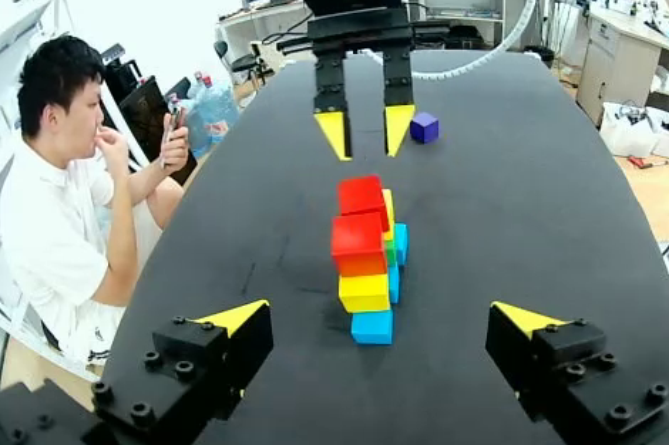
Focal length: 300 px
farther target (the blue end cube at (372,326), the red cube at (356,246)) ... The blue end cube.
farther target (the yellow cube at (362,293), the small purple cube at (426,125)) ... The small purple cube.
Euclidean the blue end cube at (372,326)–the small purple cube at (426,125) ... 28.1 cm.
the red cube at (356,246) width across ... 3.1 cm.
